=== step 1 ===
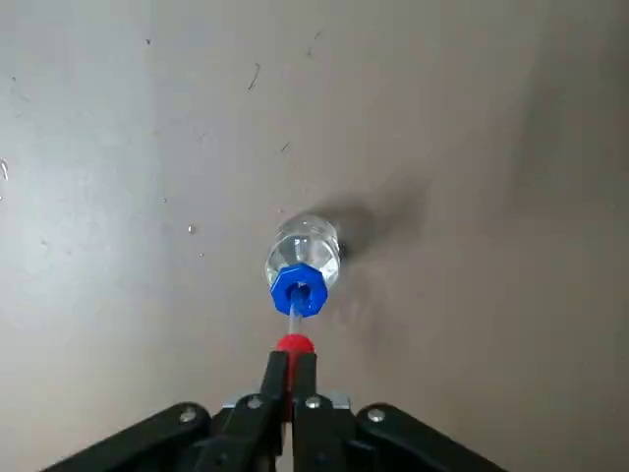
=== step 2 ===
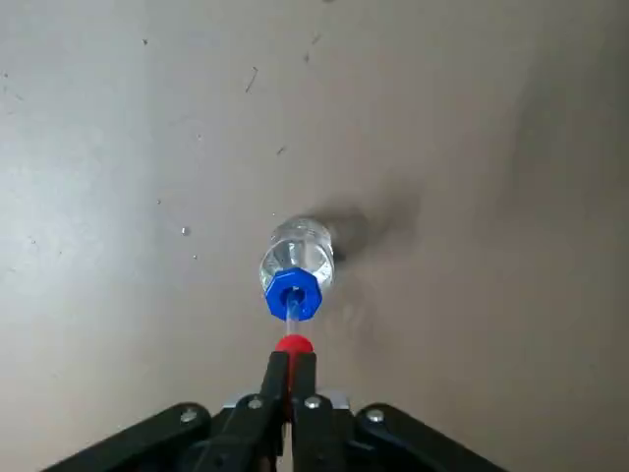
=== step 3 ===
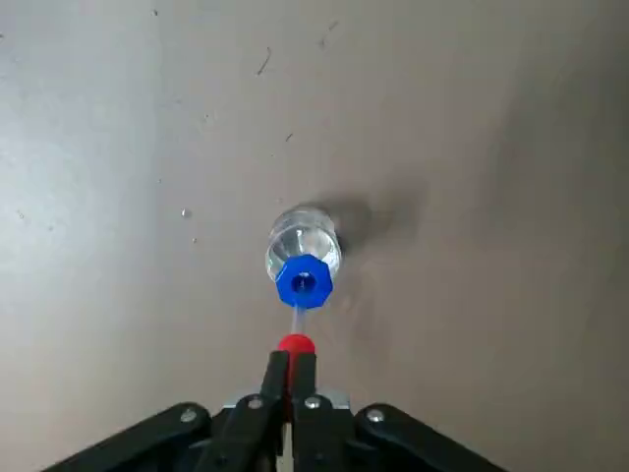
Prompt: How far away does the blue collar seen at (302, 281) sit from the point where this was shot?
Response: It's about 9.7 inches away.

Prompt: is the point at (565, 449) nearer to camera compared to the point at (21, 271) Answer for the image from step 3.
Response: No

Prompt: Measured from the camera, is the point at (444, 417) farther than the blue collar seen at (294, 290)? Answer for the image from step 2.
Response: Yes

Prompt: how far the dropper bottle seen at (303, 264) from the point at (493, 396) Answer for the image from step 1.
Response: About 11.4 inches apart.

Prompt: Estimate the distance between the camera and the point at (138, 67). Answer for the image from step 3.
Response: Roughly 11.5 inches from the viewpoint.

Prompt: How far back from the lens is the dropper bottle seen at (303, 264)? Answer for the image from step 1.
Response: It's about 9.6 inches away.

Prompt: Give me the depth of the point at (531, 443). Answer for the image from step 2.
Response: Looks like 16.5 inches.

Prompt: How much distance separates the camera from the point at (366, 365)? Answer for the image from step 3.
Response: That's 15.4 inches.

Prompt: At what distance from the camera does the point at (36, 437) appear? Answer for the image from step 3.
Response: 15.7 inches or so.

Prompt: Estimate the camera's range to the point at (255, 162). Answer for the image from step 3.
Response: 12.6 inches from the camera.

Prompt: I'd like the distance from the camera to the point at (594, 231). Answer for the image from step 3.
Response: It's 14.0 inches away.

